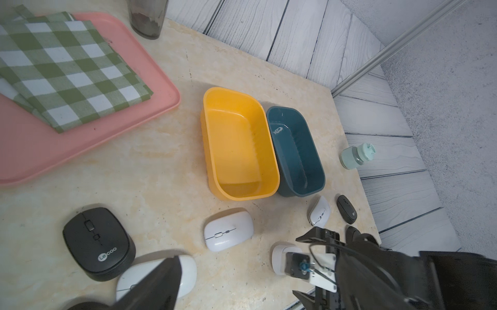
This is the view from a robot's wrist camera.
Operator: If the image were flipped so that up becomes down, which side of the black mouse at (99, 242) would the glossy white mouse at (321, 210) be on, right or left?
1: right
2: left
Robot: 1
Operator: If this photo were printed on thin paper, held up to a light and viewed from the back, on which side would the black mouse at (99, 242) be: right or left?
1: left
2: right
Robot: 2
